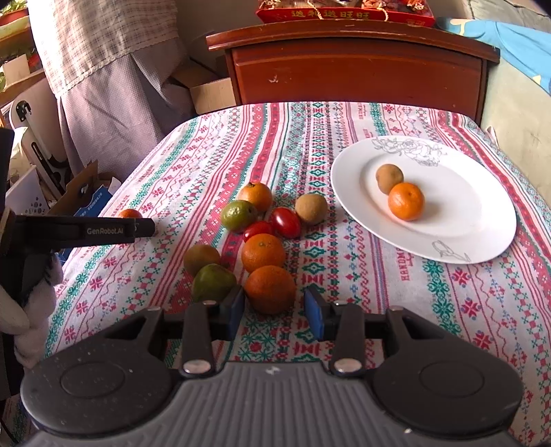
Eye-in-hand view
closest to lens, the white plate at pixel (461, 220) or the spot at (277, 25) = The white plate at pixel (461, 220)
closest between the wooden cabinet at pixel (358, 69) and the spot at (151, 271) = The spot at (151, 271)
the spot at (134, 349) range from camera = 2.3 in
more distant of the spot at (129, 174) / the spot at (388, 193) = The spot at (129, 174)
